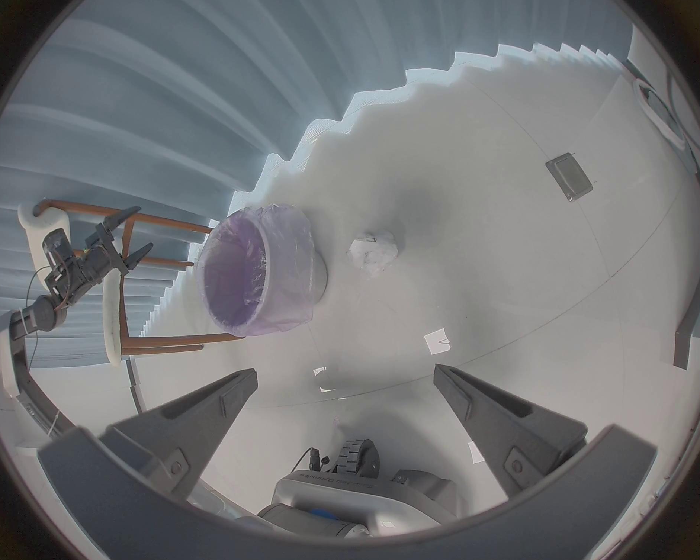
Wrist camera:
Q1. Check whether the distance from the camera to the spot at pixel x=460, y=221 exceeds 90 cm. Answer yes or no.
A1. No

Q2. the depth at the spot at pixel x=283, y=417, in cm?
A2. 54.8 cm

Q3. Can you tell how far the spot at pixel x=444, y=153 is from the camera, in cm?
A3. 42.4 cm

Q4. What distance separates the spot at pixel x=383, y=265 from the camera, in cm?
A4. 43.7 cm

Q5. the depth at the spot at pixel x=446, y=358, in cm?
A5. 39.5 cm

